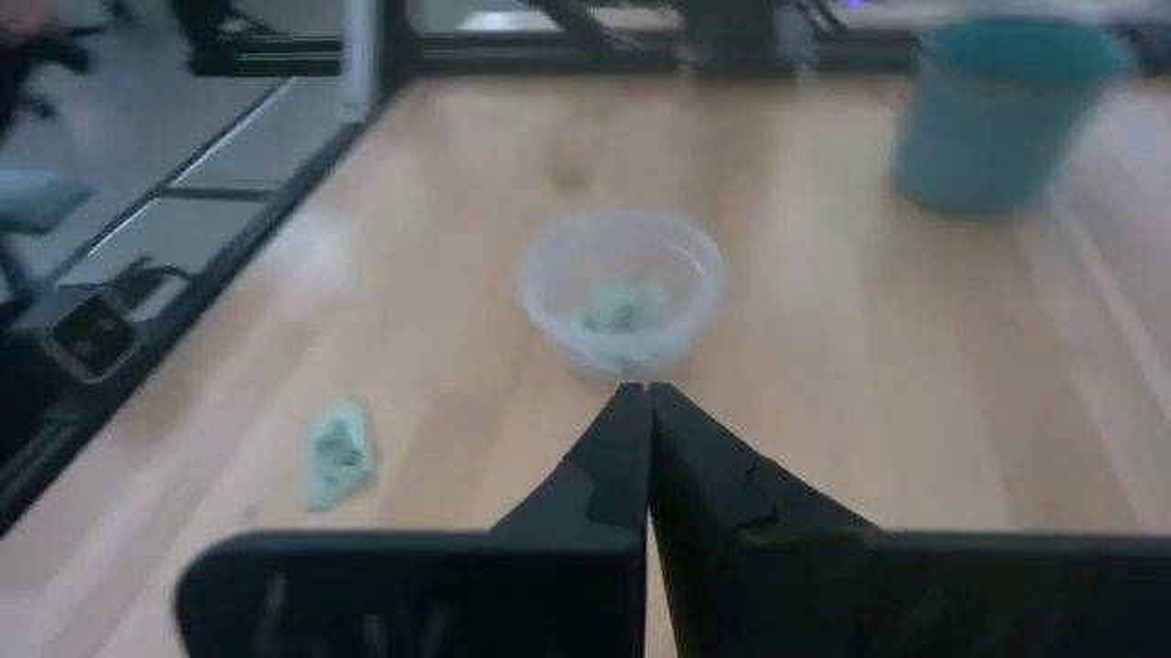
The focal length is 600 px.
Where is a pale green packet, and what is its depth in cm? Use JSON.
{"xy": [339, 445], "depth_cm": 30.9}
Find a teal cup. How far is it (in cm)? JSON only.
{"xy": [1001, 52], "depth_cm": 38.9}
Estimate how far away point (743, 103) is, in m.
0.537
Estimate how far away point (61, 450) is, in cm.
32.4
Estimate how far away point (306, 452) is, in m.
0.310
